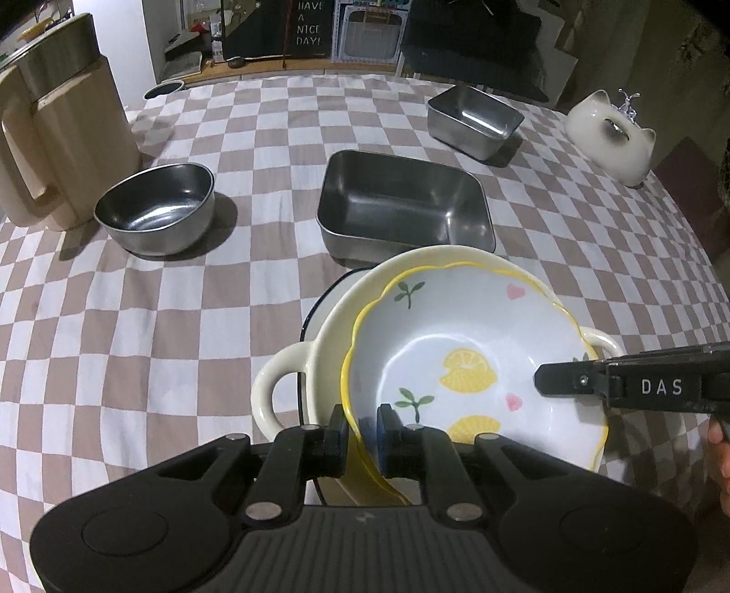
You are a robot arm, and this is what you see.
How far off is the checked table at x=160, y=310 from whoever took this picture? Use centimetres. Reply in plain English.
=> From where the picture was taken, the checked table at x=160, y=310 is about 22.5 cm away.
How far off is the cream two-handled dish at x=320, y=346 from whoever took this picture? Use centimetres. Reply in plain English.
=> From where the picture was taken, the cream two-handled dish at x=320, y=346 is about 15.4 cm away.
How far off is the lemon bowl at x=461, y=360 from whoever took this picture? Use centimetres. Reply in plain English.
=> From where the picture was taken, the lemon bowl at x=461, y=360 is about 19.0 cm away.
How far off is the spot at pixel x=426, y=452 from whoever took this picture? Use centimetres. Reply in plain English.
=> From where the picture was taken, the spot at pixel x=426, y=452 is about 8.6 cm away.
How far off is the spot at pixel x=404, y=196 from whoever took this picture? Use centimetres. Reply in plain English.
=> From where the picture was taken, the spot at pixel x=404, y=196 is about 29.2 cm away.
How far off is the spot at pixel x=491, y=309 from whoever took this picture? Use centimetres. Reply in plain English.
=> From where the picture was taken, the spot at pixel x=491, y=309 is about 19.4 cm away.
